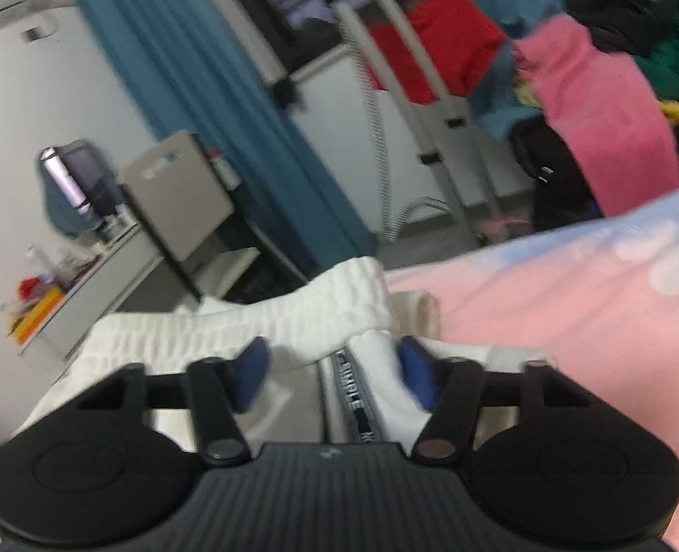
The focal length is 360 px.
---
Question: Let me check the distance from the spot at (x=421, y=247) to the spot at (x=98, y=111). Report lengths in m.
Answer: 1.70 meters.

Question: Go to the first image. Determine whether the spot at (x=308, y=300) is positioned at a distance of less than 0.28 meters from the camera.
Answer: Yep.

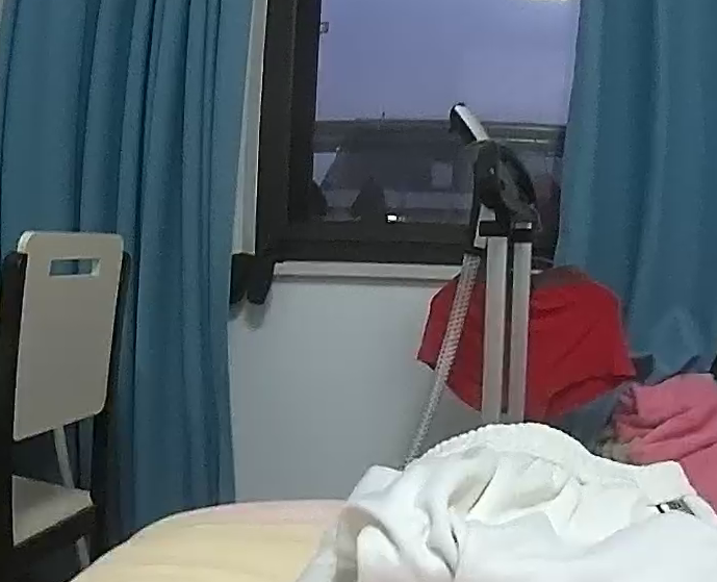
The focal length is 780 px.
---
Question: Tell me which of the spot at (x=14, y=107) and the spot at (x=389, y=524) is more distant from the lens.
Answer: The spot at (x=14, y=107).

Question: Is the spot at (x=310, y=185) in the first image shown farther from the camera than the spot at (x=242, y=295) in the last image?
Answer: Nope.

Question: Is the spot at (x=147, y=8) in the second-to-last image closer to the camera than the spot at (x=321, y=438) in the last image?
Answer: Yep.

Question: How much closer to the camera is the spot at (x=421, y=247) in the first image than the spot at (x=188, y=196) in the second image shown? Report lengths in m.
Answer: 0.28 meters.

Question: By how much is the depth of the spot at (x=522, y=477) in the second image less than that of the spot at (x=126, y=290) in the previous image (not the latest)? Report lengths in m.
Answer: 0.59 meters.

